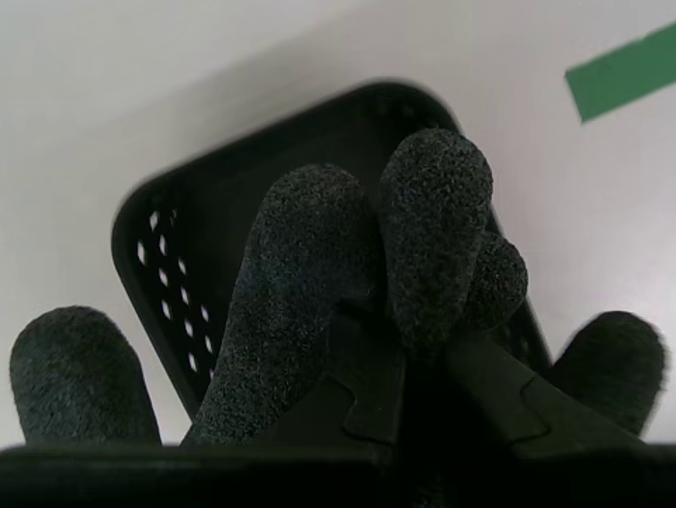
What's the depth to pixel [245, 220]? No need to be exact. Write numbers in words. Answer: twenty-eight centimetres
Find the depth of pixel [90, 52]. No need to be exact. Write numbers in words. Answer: twenty-seven centimetres
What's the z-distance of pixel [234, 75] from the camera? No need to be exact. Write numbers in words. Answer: twenty-seven centimetres
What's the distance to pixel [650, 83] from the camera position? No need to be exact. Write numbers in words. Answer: twenty-six centimetres
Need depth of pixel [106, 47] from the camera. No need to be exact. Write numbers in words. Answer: twenty-seven centimetres
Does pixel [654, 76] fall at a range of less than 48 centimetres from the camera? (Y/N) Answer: Y
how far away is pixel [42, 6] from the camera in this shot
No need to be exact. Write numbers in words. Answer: twenty-seven centimetres
